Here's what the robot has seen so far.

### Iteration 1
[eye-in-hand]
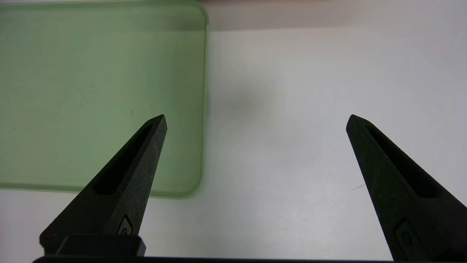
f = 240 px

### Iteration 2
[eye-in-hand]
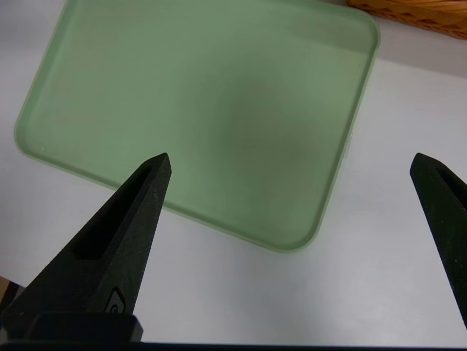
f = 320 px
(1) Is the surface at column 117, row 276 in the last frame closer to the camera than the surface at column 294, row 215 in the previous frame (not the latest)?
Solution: yes
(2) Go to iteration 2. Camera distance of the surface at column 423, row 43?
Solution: 31.8 centimeters
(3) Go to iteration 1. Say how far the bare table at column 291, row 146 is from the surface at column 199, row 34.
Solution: 19.6 centimeters
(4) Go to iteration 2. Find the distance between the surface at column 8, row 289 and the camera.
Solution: 50.5 centimeters
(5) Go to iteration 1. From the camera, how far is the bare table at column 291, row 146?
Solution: 30.8 centimeters
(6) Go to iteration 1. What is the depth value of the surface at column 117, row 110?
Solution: 33.1 centimeters
